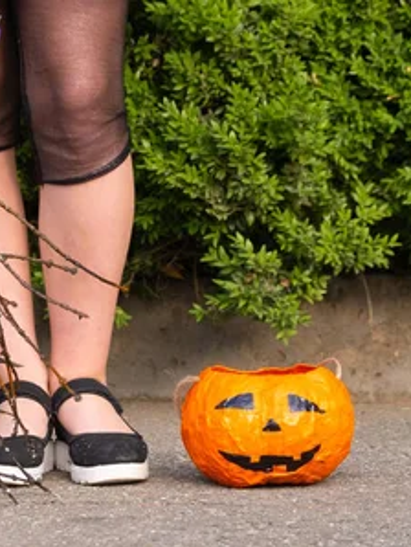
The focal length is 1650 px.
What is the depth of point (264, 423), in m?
3.42
